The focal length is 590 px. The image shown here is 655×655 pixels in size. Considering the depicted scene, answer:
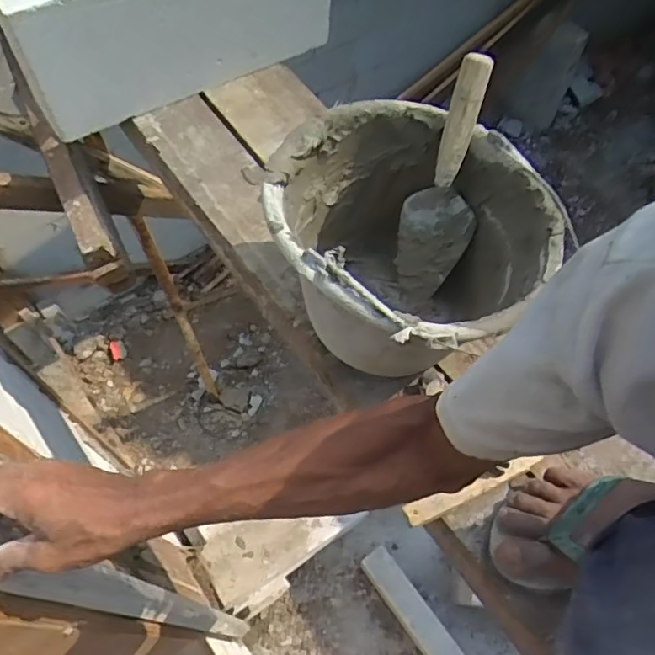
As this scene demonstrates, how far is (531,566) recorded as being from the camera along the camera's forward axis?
59.4 centimetres

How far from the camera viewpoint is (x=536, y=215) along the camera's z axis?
0.577 metres

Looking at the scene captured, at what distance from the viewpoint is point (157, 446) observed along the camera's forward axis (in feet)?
8.868

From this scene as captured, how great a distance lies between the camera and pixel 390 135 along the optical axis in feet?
2.124

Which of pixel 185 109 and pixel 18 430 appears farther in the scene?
pixel 18 430

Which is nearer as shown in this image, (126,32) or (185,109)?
(126,32)

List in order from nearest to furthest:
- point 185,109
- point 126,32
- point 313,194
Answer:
point 313,194 → point 126,32 → point 185,109

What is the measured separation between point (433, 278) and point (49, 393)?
1.306m

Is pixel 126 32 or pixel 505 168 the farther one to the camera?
pixel 126 32

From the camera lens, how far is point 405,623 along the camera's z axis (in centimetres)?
227.5

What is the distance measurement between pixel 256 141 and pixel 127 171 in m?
0.660

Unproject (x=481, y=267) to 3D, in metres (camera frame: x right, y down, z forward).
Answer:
(0.177, -0.069, 0.675)

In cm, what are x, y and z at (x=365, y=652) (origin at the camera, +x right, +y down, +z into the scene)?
(15.2, 129.1, 232.2)

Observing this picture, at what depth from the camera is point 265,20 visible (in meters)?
0.894

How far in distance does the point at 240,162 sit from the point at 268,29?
24.3 cm

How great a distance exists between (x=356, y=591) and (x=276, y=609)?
325mm

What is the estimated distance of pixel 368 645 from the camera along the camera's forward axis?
232.9cm

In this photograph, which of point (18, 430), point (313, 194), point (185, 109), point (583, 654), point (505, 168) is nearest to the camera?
point (583, 654)

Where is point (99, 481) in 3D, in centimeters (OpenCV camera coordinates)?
(-18.4, 12.4, 47.3)

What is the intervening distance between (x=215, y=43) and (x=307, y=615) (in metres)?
2.140

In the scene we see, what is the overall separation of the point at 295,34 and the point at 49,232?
73.27 inches

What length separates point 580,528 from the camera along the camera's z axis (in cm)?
58.9

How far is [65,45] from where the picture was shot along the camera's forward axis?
75.1 cm
